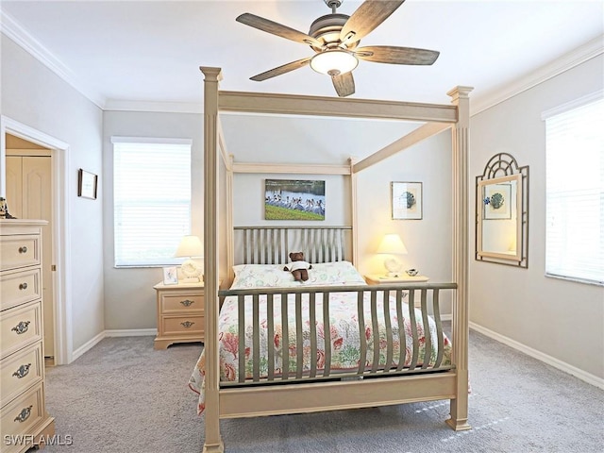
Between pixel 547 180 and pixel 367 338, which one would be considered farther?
pixel 547 180

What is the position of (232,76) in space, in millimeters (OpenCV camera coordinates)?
(-672, -1449, 3391)

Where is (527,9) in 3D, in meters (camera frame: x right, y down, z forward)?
(1.51, -1.45, 2.34)

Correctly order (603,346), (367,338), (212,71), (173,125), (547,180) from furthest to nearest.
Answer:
(173,125), (547,180), (603,346), (367,338), (212,71)

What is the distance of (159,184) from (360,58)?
2924 millimetres

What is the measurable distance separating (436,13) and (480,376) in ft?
9.31

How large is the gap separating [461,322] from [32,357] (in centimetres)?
257

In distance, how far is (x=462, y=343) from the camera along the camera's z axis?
221 centimetres

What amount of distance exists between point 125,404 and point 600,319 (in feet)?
12.1

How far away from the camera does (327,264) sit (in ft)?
13.5

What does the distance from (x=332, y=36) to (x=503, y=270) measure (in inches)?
125

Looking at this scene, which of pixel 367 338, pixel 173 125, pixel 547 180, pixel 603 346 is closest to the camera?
pixel 367 338

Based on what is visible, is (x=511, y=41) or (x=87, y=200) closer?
(x=511, y=41)

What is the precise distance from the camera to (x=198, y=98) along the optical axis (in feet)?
13.1

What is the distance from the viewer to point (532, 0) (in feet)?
7.37

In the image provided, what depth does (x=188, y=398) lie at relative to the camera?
8.53ft

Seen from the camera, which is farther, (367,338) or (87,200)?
(87,200)

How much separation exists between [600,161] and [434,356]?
2.14 m

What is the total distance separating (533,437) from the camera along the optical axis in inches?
82.7

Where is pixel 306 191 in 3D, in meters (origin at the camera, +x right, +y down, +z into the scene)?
(0.05, -0.44, 4.38)

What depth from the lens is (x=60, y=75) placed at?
3168mm

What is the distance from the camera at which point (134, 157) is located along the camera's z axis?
4.12m

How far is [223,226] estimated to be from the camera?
4.10 meters
